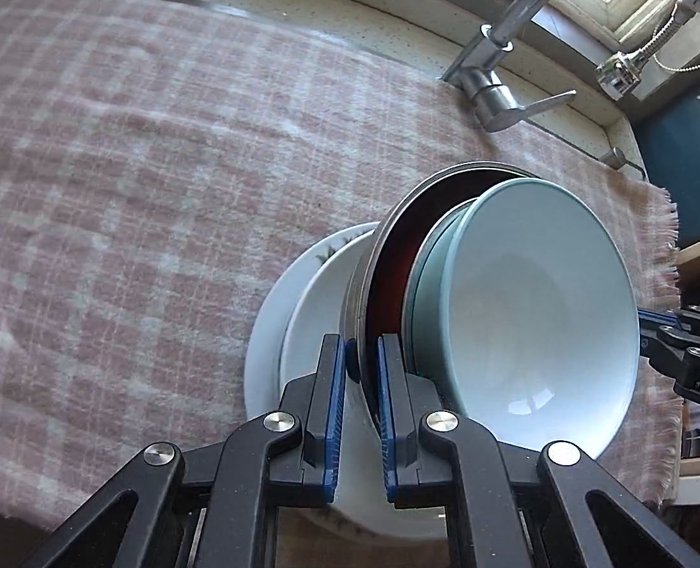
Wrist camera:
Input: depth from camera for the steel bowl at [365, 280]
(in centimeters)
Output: The depth is 12.6 cm.
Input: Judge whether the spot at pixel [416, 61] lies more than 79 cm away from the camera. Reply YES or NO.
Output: NO
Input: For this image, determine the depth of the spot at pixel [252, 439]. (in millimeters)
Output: Roughly 76 mm.
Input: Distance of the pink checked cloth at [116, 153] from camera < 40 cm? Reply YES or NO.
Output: YES
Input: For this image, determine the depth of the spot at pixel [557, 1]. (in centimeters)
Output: 43.1 cm.
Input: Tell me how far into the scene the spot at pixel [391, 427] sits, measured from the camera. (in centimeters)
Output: Its depth is about 8.3 cm.
